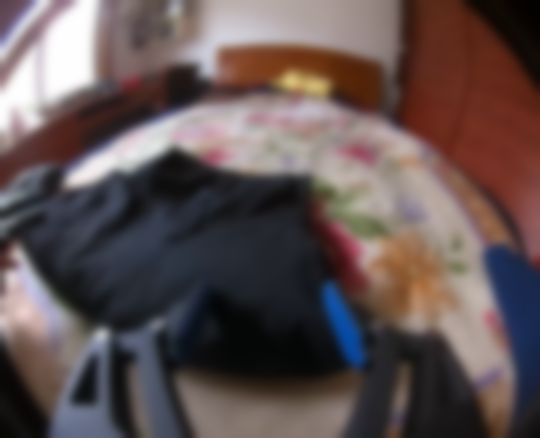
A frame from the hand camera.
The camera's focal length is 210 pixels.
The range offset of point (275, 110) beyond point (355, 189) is 65.7 cm.
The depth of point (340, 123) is 84.0 cm.
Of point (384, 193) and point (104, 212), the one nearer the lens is point (104, 212).
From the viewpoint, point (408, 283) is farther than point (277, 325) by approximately 8.2 cm.
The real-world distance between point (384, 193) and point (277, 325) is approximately 34.0 cm.
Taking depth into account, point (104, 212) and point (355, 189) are 41.5 cm apart.
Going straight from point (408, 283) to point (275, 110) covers 109.4 cm.
